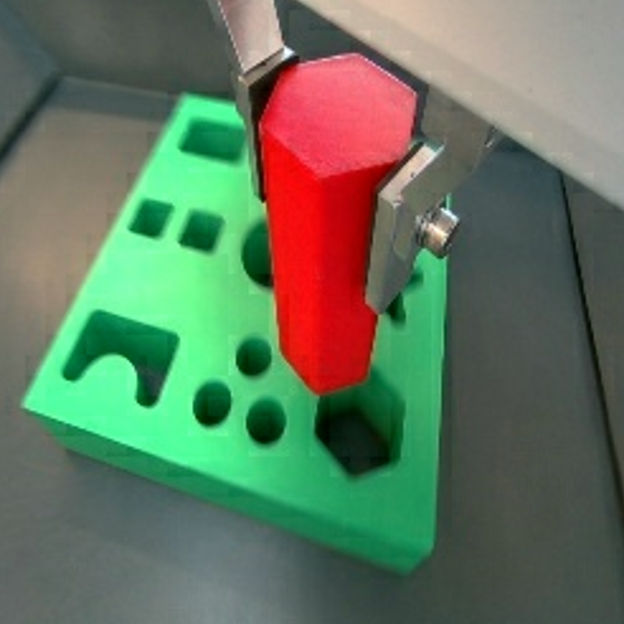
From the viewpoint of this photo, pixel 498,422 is 27.8 centimeters away.
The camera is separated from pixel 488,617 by 22.6 centimeters.
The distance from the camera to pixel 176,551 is 23.3 centimeters.
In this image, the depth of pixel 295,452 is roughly 21.2 centimeters.
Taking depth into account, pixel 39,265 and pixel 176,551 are 21.9 centimeters apart.
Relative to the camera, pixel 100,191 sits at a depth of 36.1 centimeters.
